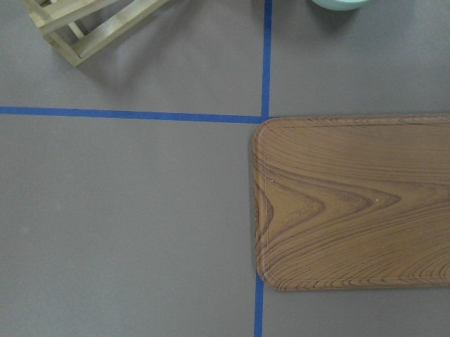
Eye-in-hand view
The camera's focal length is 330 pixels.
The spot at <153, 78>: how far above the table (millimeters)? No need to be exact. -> Its height is 0 millimeters.
